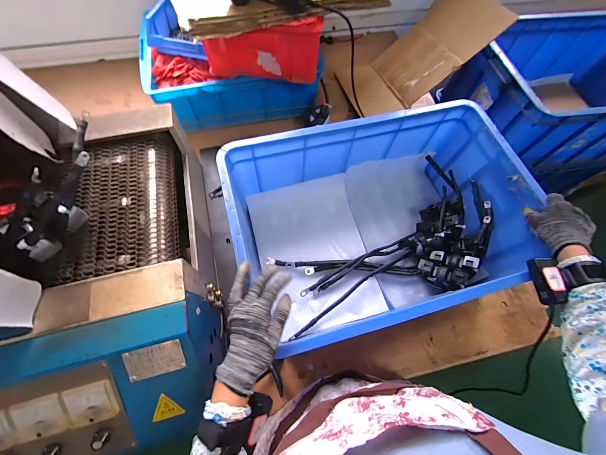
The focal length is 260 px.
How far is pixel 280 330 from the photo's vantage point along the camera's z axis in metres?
0.365

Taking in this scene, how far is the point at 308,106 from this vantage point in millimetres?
855

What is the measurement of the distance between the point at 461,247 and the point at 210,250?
641mm

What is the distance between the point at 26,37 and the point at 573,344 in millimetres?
1555

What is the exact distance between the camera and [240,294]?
39.2cm

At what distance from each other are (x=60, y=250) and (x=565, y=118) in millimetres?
1186

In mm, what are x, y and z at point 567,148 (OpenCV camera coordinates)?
(962, -286, 955)

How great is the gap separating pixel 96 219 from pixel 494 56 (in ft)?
3.504

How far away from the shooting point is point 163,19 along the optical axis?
797mm

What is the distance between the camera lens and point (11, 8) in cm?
78.5

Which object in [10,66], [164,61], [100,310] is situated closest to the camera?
[100,310]

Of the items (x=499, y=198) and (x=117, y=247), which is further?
(x=499, y=198)

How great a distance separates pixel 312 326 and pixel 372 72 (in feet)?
2.837

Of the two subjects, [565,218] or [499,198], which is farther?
[499,198]

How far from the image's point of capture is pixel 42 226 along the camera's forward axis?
0.424 metres

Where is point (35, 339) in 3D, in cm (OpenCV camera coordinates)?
(-40.3, 16.9, 39.6)

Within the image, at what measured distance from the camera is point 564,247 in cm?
43.3

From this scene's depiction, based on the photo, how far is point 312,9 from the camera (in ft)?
1.911

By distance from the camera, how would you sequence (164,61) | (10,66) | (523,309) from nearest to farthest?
(10,66) → (523,309) → (164,61)

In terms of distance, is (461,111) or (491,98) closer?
(461,111)

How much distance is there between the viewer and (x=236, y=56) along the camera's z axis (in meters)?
0.684

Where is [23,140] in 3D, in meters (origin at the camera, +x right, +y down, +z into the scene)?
(-0.486, -0.151, 0.457)

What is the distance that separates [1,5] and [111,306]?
103.5 centimetres
